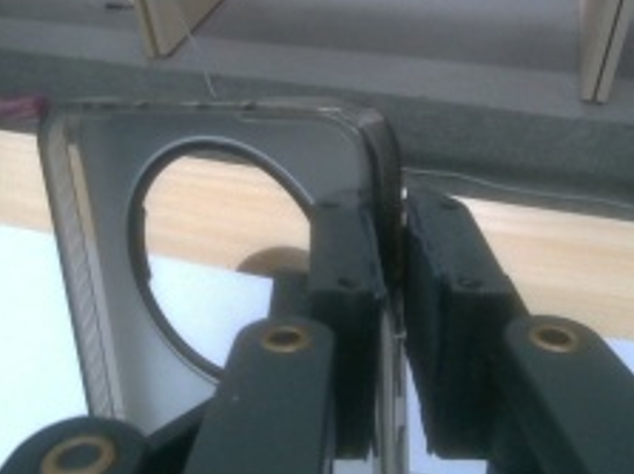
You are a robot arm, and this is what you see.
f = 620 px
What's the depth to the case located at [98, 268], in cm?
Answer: 11.4 cm
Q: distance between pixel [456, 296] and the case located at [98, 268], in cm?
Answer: 6.9 cm
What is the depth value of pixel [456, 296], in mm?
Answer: 74 mm
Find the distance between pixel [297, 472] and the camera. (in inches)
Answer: 2.1 in
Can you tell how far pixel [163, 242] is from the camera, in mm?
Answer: 340 mm
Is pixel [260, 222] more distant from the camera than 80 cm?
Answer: no
